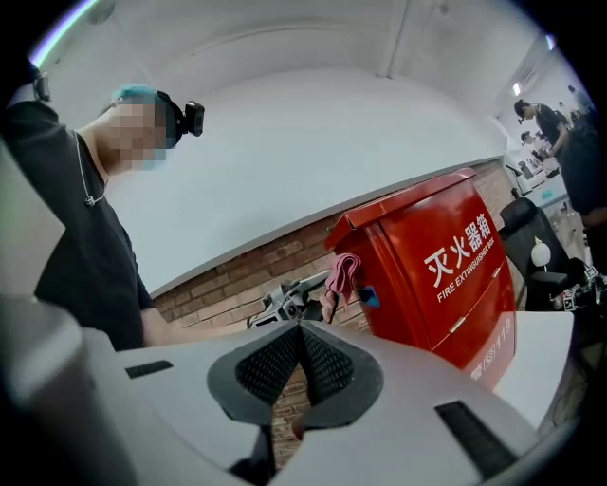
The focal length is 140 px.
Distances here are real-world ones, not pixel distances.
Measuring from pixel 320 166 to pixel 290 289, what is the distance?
497mm

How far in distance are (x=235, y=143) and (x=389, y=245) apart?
2.552ft

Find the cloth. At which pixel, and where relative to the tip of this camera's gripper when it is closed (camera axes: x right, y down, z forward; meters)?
(343, 272), offset (0.076, -0.012, 0.123)

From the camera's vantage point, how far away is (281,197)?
50.7cm

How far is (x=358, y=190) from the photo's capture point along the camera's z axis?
0.517 meters

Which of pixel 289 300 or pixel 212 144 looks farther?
pixel 212 144

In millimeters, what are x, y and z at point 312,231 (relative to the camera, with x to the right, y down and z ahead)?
(47, -74, 627)

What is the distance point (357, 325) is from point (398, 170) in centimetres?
71.0

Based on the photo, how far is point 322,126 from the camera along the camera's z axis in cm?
60.4

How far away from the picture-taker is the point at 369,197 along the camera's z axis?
1.850 ft

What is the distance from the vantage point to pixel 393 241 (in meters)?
0.167

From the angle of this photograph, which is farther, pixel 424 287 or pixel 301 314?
pixel 301 314

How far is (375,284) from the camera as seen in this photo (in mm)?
197

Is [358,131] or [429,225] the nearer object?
[429,225]

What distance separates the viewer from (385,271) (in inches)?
6.35

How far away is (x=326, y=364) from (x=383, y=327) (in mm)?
200

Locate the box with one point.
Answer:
(436, 257)

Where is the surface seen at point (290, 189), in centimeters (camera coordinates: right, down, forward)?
(-4.2, -22.0, 51.5)

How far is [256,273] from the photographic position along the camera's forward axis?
1.921ft
